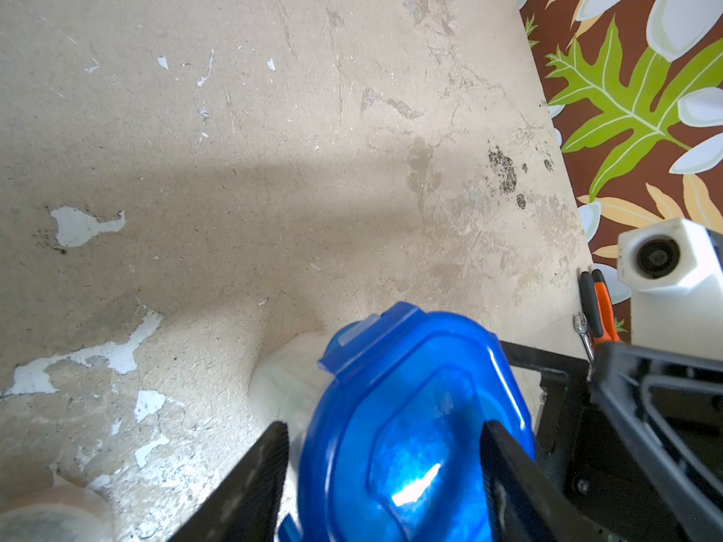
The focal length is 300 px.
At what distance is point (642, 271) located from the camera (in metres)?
0.151

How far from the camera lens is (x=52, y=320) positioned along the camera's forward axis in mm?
170

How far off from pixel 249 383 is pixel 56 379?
0.297 ft

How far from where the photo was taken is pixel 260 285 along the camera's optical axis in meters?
0.217

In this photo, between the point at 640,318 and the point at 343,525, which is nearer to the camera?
the point at 343,525

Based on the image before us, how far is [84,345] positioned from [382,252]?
0.636 ft

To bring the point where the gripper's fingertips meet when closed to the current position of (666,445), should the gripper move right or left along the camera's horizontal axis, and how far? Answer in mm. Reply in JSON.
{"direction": "right", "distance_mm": 76}

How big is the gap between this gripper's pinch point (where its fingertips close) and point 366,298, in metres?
0.159

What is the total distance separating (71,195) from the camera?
0.592 ft

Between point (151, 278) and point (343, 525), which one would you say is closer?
point (343, 525)

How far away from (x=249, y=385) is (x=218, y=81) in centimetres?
19.8

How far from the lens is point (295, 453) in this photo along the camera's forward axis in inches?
4.40

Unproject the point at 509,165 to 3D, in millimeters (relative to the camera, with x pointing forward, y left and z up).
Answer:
(369, -189, 125)

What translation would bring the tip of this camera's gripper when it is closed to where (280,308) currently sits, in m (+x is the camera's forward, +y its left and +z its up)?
(0.125, 0.064, 0.025)

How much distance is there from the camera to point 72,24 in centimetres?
19.2

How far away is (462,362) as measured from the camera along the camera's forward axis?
0.326ft

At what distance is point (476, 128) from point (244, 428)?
36.2 centimetres

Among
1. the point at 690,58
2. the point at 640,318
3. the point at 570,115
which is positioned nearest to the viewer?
the point at 640,318

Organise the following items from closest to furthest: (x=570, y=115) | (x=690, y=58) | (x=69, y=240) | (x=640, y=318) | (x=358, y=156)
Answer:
1. (x=640, y=318)
2. (x=69, y=240)
3. (x=358, y=156)
4. (x=690, y=58)
5. (x=570, y=115)

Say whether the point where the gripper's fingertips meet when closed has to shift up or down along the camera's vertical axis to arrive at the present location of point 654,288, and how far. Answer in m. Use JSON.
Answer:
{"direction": "up", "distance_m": 0.041}

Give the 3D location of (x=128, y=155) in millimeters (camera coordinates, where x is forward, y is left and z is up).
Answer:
(194, 138, 65)

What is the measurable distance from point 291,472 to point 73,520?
0.328 ft

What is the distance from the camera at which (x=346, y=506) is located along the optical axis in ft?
0.268

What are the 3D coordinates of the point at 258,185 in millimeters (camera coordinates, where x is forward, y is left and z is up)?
(226, 72, 58)

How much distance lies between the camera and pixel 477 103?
358 millimetres

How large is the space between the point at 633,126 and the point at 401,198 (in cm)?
40.4
